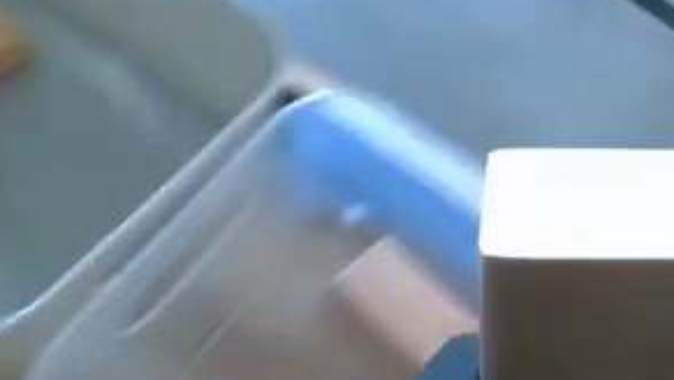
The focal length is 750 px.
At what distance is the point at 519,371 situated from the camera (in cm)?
8.0

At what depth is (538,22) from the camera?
1601 millimetres

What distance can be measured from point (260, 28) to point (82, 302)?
0.354ft

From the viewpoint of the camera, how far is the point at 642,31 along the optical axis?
5.376 feet

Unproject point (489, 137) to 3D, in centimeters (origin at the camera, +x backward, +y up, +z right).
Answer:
(-141.8, 10.0, 29.2)

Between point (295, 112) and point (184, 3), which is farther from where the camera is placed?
point (184, 3)

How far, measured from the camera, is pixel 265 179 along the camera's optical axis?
0.26 metres

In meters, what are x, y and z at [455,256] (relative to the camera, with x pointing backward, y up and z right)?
(-0.306, -0.027, 0.049)

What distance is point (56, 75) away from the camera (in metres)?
0.35

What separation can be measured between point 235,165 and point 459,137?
47.13 inches

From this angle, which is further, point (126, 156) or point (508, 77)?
point (508, 77)

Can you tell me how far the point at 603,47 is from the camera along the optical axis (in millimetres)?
1591

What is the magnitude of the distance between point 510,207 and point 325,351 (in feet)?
0.72

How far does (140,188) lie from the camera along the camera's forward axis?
0.32m

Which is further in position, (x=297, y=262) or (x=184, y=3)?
(x=297, y=262)

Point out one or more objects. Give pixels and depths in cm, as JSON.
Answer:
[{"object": "pale wood block", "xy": [614, 320], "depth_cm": 7.6}]

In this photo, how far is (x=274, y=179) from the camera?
0.27 meters

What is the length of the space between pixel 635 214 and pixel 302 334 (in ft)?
0.75
